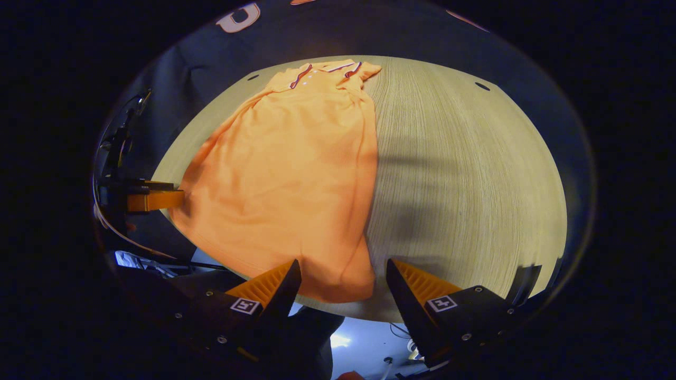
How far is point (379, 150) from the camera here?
192 millimetres

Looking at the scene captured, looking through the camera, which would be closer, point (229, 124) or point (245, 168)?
point (245, 168)

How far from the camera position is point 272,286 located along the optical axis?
0.095 meters

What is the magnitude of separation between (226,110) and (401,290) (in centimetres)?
53.4

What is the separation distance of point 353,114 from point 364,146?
7.7cm

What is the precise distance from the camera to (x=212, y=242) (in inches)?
6.16

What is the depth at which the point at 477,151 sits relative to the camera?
16.9 centimetres

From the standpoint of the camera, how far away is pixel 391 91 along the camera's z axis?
0.834ft

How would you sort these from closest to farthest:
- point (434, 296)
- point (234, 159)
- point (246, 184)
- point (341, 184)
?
1. point (434, 296)
2. point (341, 184)
3. point (246, 184)
4. point (234, 159)

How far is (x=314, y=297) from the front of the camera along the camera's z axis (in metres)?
0.127

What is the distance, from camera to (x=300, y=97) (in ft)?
0.882

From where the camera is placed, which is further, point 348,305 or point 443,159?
point 443,159

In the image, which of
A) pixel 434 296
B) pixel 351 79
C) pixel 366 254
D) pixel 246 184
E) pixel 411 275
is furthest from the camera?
pixel 351 79

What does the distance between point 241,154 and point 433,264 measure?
0.287 meters

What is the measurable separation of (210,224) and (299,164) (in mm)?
146

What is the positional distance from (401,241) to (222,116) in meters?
0.479

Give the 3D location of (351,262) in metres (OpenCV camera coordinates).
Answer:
(0.011, 0.066, 0.134)

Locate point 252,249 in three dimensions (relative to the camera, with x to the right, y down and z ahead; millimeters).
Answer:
(-89, 65, 150)

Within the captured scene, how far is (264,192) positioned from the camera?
182 mm

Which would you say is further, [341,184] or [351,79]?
[351,79]

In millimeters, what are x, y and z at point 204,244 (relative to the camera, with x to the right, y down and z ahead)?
(-171, 73, 156)

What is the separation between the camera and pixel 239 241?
155 mm
